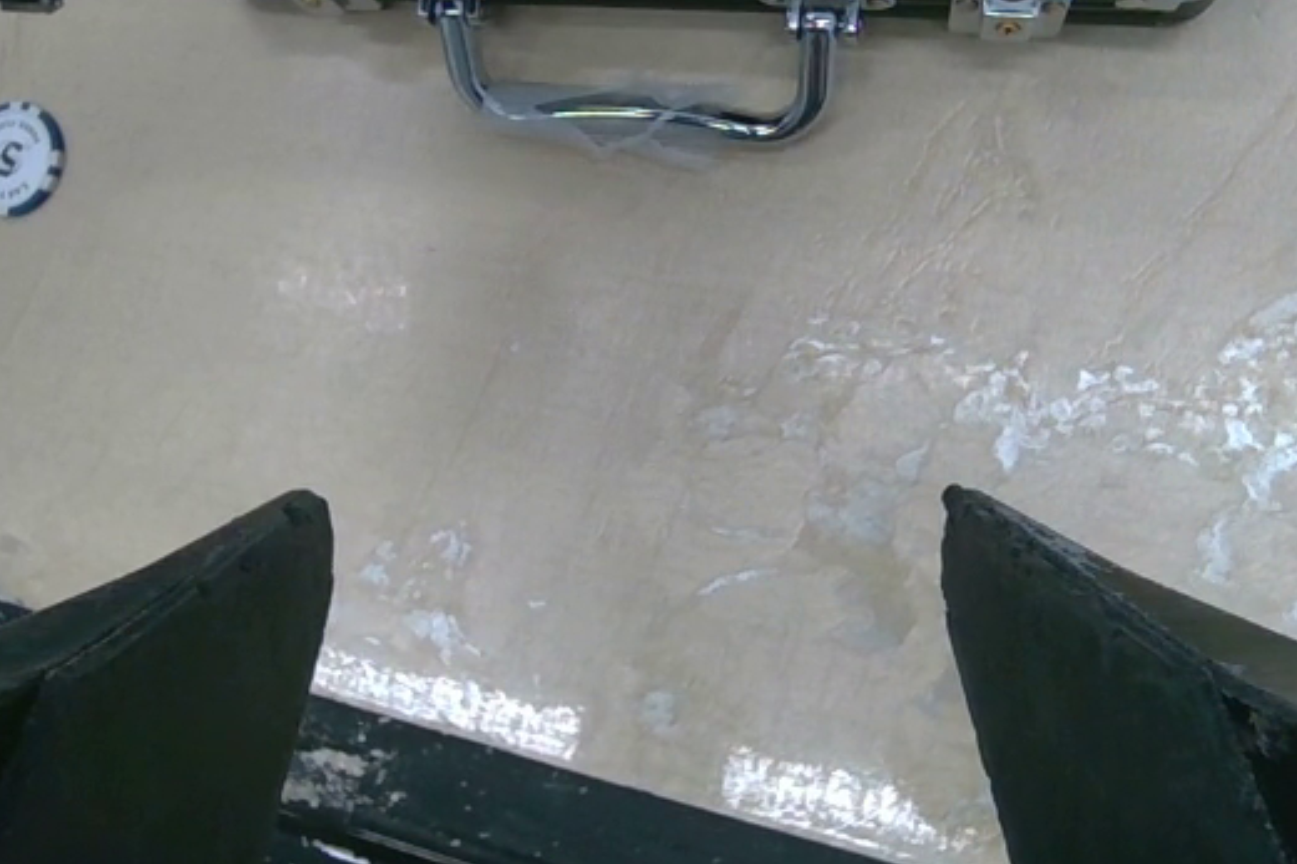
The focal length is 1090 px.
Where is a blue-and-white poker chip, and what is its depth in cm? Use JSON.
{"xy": [13, 145], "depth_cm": 36.8}
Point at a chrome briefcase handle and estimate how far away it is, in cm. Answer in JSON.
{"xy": [825, 3], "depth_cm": 27.7}
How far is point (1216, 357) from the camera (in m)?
0.275
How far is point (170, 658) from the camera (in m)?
0.097
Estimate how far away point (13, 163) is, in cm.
36.7
